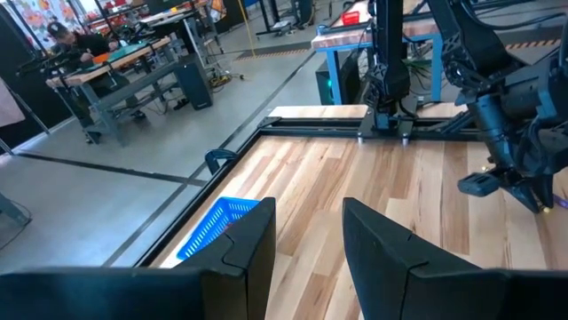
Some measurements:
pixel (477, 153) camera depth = 23.3 inches
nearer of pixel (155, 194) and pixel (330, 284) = pixel (330, 284)
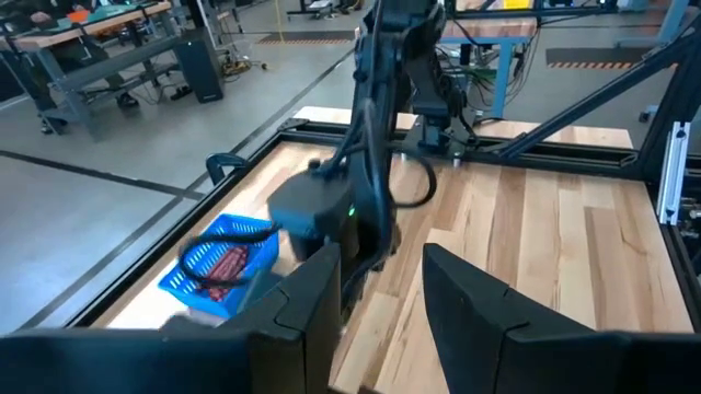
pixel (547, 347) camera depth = 1.9 inches
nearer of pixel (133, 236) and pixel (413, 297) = pixel (413, 297)
